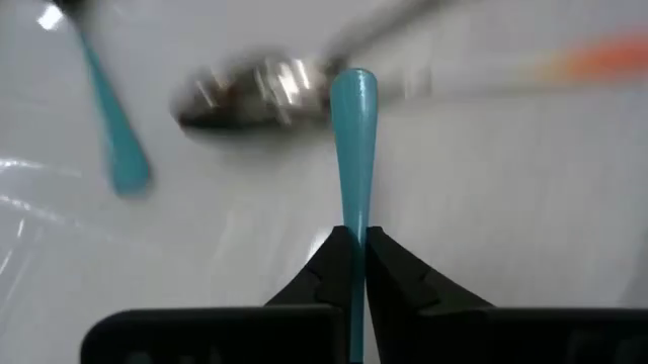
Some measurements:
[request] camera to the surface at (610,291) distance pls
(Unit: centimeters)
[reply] Somewhere near 11.2 cm.
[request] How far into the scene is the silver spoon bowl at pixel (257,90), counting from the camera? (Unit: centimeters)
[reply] That's 13.9 cm.
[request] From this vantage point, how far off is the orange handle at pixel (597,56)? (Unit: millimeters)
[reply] I'd say 138 mm.
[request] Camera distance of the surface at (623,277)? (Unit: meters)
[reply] 0.113 m, roughly.
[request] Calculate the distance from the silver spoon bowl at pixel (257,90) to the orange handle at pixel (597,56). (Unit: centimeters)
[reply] approx 14.5 cm
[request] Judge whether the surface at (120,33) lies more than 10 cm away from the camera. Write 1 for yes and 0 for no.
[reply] 1
